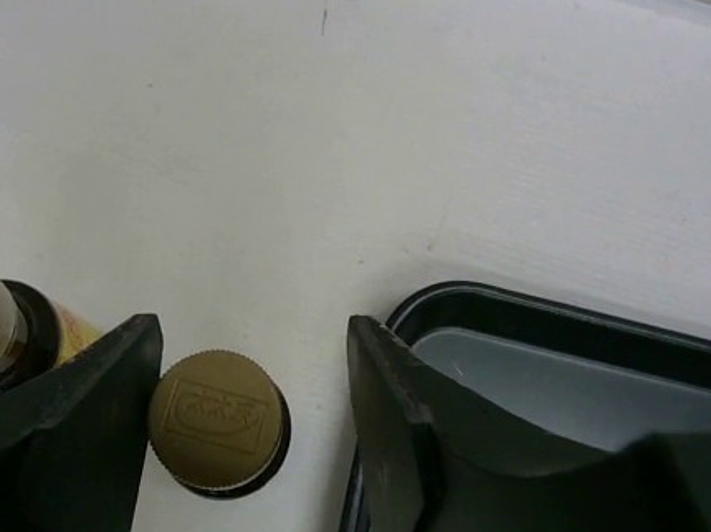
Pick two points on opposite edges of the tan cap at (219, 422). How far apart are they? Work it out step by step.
Actual span ≈ 2.8 cm
Edge pixels: (170, 472), (267, 375)
Apparent span = √((267 − 170)² + (472 − 375)²) = 137 px
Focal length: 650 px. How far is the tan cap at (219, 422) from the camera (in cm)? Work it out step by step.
Depth = focal length × actual span / apparent span = 650 × 2.8 / 137 = 13.3 cm
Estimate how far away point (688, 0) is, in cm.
35.3
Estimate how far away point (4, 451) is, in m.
0.071
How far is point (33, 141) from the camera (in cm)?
31.3
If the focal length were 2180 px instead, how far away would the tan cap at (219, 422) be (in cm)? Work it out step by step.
Depth = focal length × actual span / apparent span = 2180 × 2.8 / 137 = 44.6 cm
